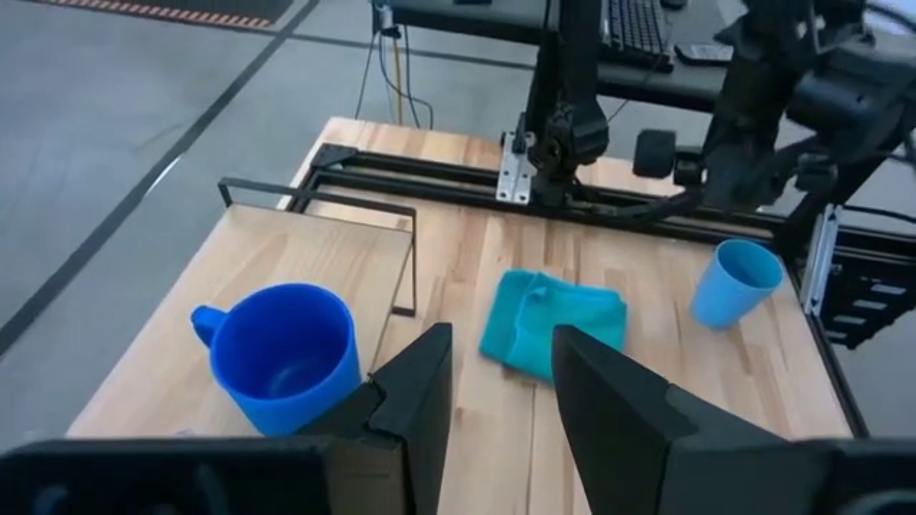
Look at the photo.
required lateral move for the handle = left
forward end effector travel left to the blue mug at (281,342) = 20.0 cm
the blue mug at (281,342) vertical offset from gripper line, gripper frame = down: 11.5 cm
sideways alignment to the blue mug at (281,342) = left: 14.3 cm
the handle forward distance from tips along the approach axis = 18.1 cm
